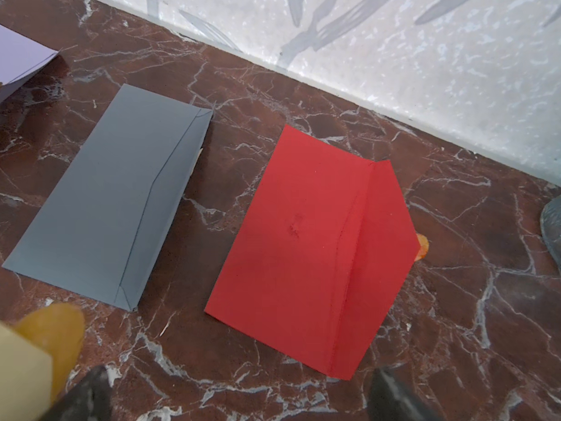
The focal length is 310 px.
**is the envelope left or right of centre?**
left

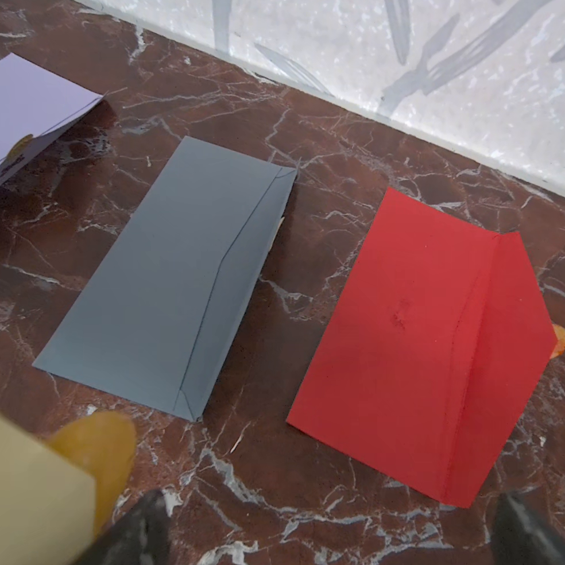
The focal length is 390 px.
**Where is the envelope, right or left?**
left

